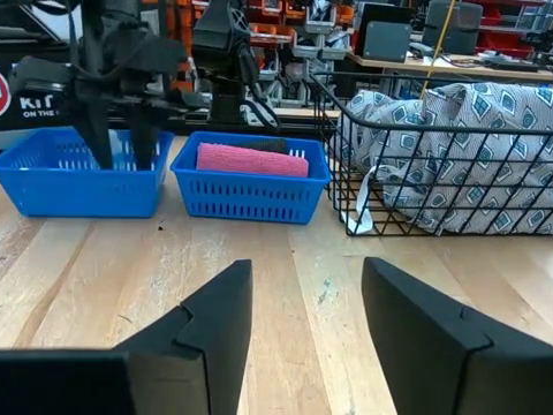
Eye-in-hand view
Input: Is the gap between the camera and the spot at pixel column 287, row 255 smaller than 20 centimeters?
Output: No.
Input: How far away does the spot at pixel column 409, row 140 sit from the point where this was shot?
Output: 35.7 centimeters.
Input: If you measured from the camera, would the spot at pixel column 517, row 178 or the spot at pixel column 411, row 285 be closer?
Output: The spot at pixel column 411, row 285.
